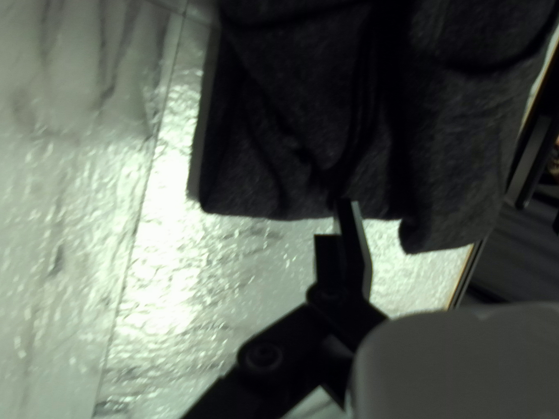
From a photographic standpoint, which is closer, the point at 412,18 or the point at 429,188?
the point at 412,18

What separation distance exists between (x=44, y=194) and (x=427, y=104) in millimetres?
155

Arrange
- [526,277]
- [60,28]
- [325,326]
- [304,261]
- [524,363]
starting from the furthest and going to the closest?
1. [526,277]
2. [304,261]
3. [60,28]
4. [325,326]
5. [524,363]

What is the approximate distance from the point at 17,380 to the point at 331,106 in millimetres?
178

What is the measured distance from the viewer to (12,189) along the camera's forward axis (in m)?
0.16

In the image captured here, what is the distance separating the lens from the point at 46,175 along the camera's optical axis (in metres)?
0.17

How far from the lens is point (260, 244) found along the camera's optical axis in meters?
0.24

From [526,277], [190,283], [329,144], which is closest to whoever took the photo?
[329,144]

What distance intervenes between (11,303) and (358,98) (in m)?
0.16

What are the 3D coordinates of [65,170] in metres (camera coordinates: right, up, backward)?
(-0.082, 0.015, -0.169)

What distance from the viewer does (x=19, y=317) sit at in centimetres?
17.9

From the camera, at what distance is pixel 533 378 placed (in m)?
0.07

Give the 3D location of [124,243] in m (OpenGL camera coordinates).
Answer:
(-0.069, -0.015, -0.194)

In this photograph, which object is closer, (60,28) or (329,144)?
(60,28)

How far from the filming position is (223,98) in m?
0.19

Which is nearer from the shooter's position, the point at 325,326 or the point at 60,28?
the point at 325,326

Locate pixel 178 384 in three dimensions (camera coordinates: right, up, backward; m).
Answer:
(-0.057, -0.099, -0.241)

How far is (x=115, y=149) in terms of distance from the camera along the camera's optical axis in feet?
0.58

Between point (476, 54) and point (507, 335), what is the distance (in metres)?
0.14

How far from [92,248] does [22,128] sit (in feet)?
0.18

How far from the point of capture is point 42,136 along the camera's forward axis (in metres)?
0.16

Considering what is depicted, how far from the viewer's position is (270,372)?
0.304 ft
